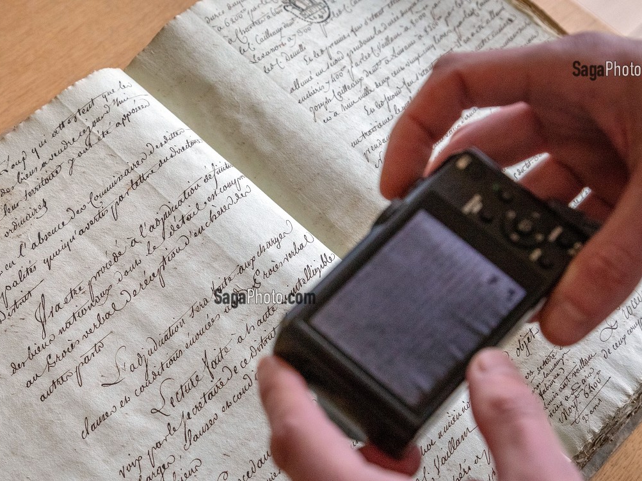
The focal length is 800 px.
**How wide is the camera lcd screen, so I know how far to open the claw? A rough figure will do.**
5 centimeters

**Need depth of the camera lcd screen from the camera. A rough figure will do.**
24 centimeters

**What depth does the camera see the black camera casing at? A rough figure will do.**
26 centimeters

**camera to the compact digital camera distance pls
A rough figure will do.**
24 centimeters

